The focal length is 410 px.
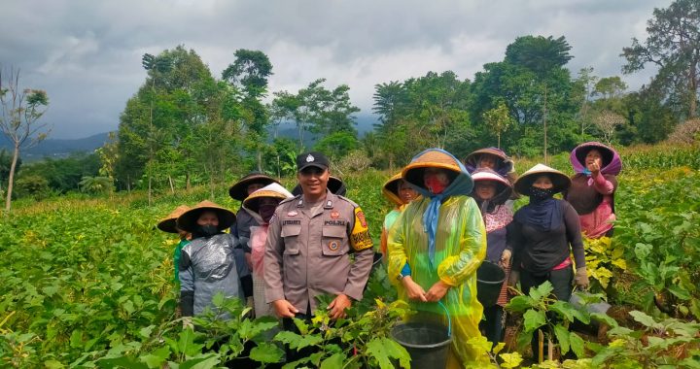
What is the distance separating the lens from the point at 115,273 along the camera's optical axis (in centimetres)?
409

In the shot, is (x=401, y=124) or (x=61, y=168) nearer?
(x=401, y=124)

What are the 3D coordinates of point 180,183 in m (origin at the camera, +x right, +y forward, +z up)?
(-13.08, 31.72, 0.11)

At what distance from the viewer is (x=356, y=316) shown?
215 centimetres

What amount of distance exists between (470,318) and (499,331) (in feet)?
3.19

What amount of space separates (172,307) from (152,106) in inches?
1060

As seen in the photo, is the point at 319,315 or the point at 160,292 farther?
the point at 160,292

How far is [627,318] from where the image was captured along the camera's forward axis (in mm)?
3414

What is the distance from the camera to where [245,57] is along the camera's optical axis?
46844 millimetres

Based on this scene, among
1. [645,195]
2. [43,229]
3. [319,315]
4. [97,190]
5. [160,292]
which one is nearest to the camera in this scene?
[319,315]

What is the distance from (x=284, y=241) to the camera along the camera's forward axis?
2.48 m

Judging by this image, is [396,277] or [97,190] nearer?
[396,277]

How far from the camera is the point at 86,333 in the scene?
8.73ft

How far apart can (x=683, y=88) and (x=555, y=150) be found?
10.1 metres

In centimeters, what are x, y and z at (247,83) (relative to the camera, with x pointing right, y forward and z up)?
(-1176, 4716, 1165)

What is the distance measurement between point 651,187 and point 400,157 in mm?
25976

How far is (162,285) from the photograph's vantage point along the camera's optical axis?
3.93 metres

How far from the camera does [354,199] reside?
37.6 feet

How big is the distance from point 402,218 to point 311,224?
21.1 inches

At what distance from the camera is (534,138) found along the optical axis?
114ft

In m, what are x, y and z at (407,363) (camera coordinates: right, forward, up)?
(0.23, 1.64, -0.71)

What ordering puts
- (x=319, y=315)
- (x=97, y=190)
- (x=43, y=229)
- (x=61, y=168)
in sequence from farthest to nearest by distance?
(x=61, y=168) > (x=97, y=190) > (x=43, y=229) > (x=319, y=315)

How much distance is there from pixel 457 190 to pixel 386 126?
45.4m
